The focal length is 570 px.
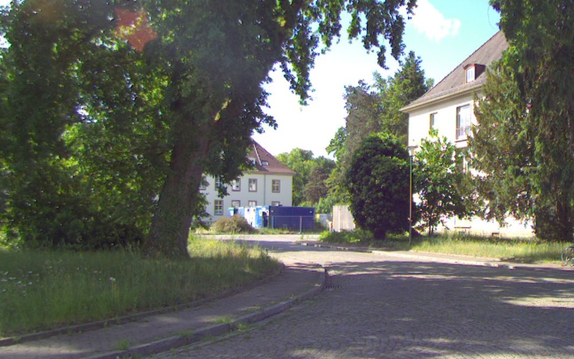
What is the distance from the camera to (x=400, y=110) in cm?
5775

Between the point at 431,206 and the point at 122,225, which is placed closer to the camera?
the point at 122,225

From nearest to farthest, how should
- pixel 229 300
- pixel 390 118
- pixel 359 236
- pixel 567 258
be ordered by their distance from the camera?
pixel 229 300 < pixel 567 258 < pixel 359 236 < pixel 390 118

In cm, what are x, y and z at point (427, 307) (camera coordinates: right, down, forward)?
(242, 212, 957)

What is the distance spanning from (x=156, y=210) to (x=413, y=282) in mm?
7981

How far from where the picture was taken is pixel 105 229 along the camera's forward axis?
22782mm

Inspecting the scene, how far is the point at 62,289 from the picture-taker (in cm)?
861

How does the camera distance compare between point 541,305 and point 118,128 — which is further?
point 118,128

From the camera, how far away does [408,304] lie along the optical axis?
989cm

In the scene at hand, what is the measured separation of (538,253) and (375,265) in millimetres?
7939

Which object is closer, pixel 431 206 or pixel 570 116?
pixel 570 116

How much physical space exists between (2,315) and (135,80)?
1300 cm

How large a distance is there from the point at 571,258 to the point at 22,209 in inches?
822

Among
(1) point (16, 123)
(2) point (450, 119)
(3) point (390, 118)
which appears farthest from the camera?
(3) point (390, 118)

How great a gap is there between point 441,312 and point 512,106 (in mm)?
21351

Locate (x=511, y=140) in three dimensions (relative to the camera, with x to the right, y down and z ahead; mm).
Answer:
(11157, -1910, 27531)

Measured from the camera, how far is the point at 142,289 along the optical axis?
10.00m

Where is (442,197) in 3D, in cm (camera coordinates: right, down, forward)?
(998, 110, 3584)

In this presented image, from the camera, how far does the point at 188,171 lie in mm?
17285

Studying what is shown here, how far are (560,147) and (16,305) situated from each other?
24.9 m

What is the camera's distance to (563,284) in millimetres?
12339

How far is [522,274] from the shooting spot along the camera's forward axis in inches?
578

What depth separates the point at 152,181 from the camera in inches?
820
